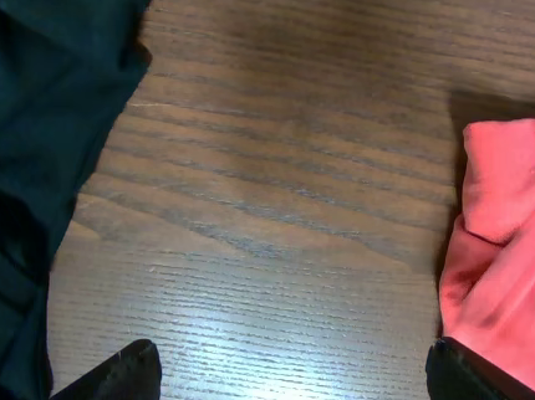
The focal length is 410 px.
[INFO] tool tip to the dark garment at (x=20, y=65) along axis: 12.4 centimetres.
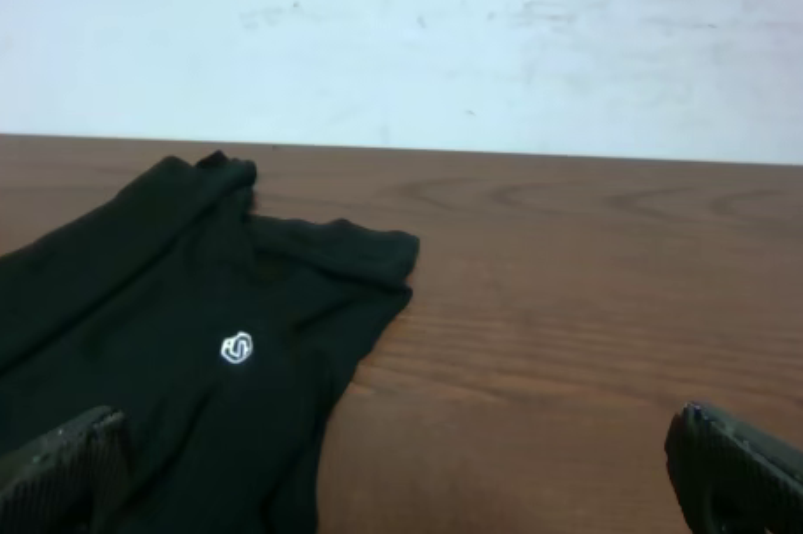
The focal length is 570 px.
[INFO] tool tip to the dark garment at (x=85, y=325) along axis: 22.3 centimetres.
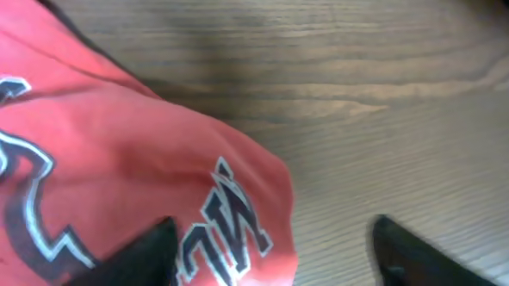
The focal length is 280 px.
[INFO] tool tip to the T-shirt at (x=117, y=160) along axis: 6.4 centimetres.
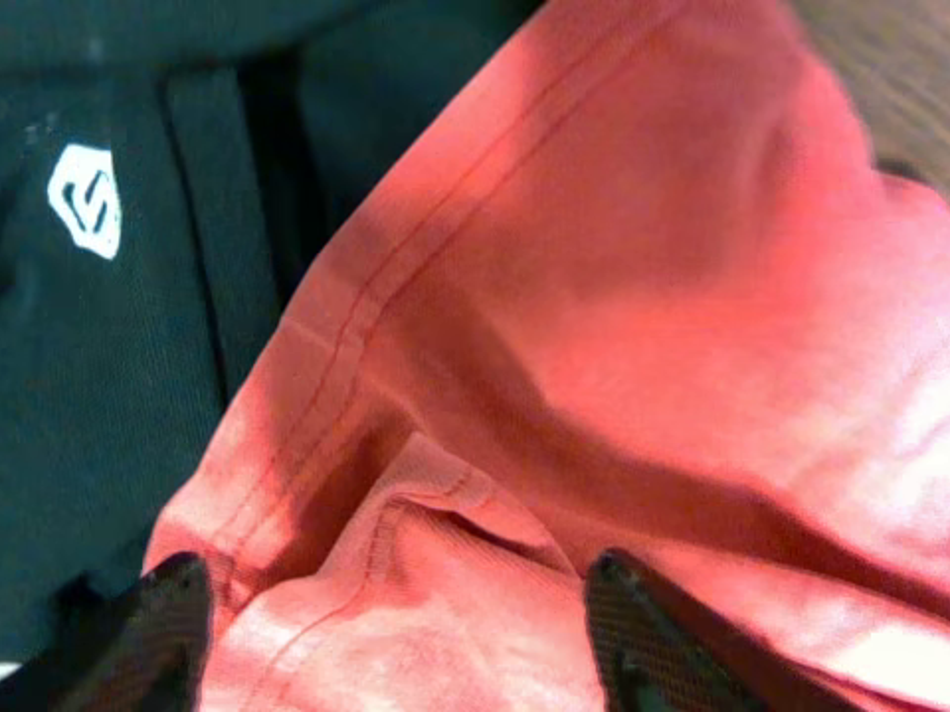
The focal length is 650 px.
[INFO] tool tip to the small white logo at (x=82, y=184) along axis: 4.7 centimetres.
